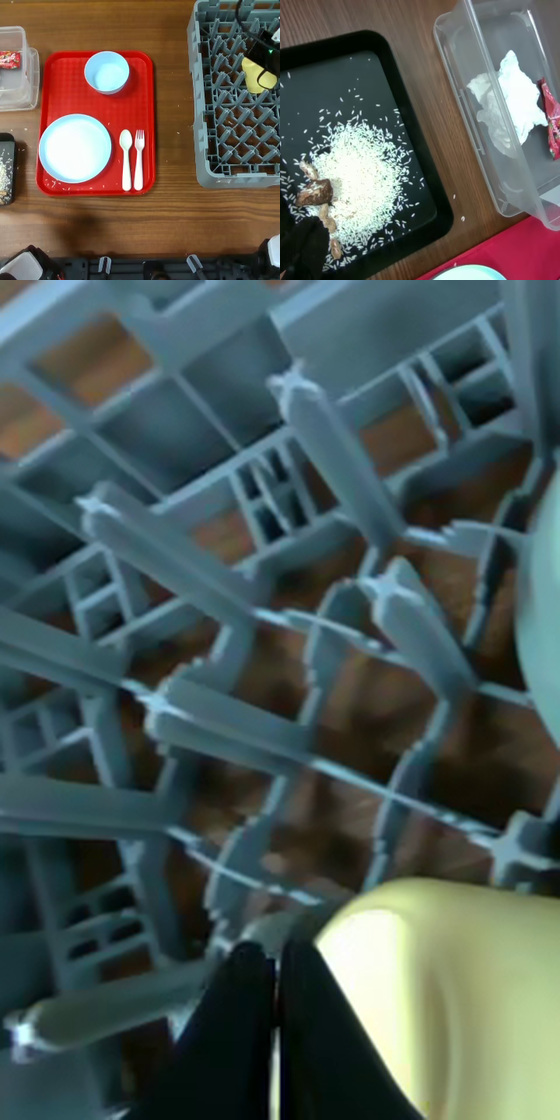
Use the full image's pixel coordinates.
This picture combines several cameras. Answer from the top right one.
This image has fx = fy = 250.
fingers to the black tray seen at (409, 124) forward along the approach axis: 24.7cm
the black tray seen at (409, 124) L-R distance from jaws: Left by 5.3cm
